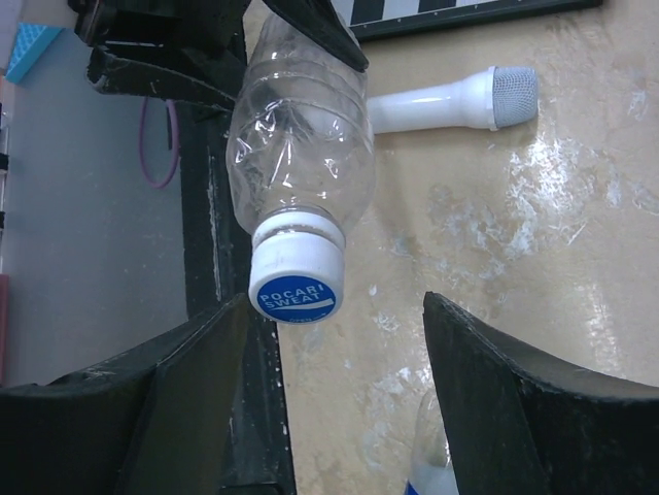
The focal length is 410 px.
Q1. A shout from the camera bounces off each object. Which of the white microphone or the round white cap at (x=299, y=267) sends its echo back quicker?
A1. the round white cap

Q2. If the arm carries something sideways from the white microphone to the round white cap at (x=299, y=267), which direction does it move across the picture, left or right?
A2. left

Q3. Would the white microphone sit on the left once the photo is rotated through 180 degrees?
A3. yes

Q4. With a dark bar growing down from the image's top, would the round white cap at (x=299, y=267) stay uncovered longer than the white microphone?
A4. yes

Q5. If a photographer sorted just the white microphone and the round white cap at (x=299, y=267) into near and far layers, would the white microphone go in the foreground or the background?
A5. the background

